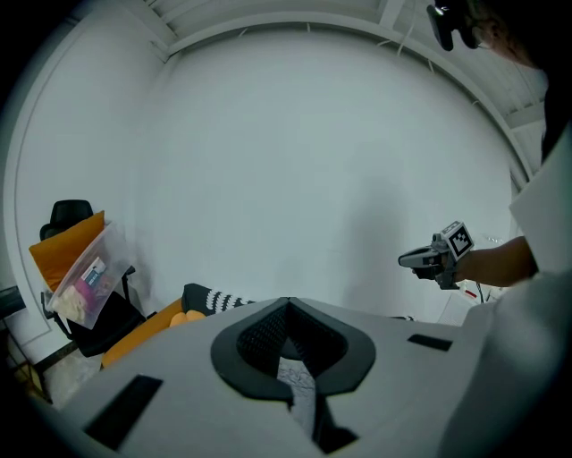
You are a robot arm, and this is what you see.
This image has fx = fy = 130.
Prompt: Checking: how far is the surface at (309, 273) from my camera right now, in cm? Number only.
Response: 69.5

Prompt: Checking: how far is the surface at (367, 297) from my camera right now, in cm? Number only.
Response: 67.1

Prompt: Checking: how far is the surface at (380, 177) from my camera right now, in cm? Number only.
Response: 59.8

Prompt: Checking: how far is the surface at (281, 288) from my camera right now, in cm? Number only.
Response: 72.0

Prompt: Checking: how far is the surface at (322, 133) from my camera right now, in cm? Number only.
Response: 60.6

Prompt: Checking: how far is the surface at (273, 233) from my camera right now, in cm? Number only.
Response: 69.3

